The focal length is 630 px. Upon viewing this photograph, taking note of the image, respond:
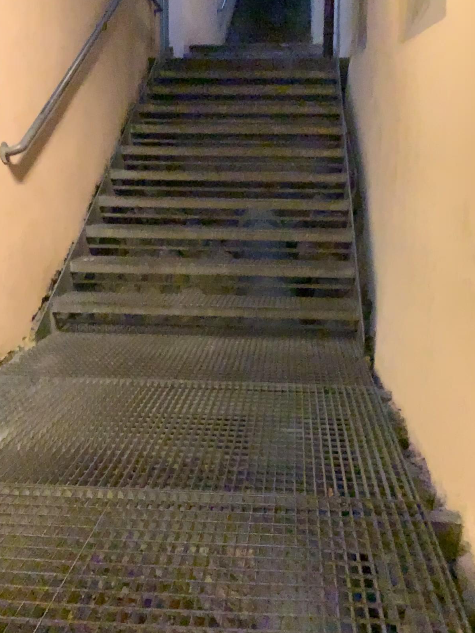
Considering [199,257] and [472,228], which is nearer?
[472,228]

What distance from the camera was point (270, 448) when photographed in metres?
2.01

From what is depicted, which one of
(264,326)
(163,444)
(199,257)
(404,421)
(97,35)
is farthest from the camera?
(97,35)

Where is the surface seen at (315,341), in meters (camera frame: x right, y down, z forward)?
(0.38, 0.12, 3.10)

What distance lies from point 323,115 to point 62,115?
2215 mm

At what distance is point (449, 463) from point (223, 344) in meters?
1.45

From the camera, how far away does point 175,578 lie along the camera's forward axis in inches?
52.7

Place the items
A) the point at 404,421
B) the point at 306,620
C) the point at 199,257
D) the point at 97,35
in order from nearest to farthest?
1. the point at 306,620
2. the point at 404,421
3. the point at 199,257
4. the point at 97,35

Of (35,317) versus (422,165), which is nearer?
(422,165)

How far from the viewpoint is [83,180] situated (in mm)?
3912

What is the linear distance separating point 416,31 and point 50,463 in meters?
2.20

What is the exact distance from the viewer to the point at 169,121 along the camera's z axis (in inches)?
192

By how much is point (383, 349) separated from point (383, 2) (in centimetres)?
218

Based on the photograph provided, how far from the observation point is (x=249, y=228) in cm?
378

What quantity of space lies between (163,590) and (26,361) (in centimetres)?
173

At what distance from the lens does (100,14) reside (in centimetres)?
432

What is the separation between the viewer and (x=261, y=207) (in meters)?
3.92

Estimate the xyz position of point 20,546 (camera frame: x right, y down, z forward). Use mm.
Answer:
(-482, 510, 1451)

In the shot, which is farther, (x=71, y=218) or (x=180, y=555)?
(x=71, y=218)

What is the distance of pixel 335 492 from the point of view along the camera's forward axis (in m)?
1.72

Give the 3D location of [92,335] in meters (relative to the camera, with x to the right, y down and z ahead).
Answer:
(-0.72, 0.09, 3.15)

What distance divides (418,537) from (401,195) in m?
1.78

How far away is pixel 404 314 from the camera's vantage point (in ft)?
8.37
